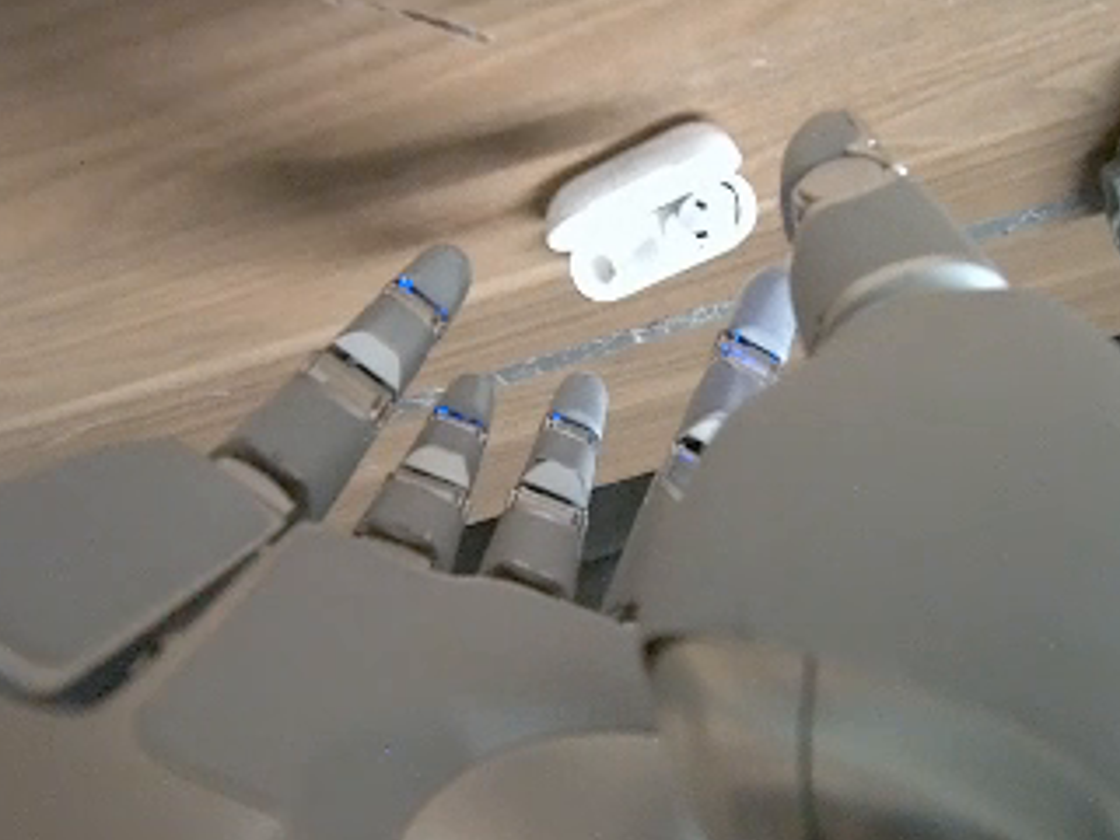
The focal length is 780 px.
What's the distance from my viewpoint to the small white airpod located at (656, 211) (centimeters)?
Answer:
24.1 centimeters
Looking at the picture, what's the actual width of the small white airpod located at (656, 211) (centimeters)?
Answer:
5.8 centimeters
